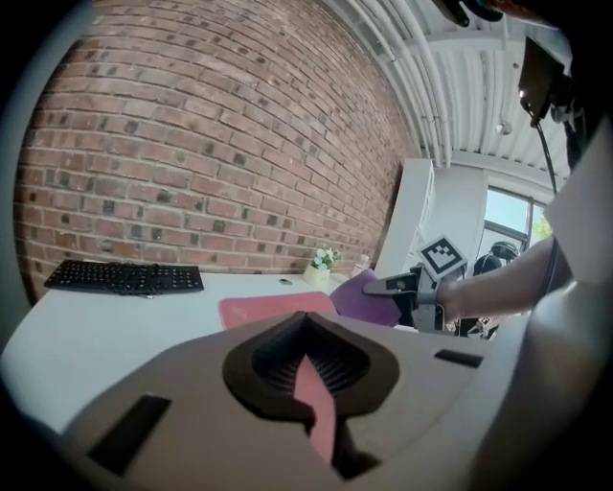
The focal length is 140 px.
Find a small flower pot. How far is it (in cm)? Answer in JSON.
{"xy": [318, 278], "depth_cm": 63.0}
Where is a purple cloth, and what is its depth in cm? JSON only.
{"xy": [350, 300], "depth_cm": 29.2}
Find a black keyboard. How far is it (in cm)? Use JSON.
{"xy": [177, 278], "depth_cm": 31.0}
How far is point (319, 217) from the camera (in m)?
0.727
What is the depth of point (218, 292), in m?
0.372
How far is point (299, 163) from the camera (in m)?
0.563
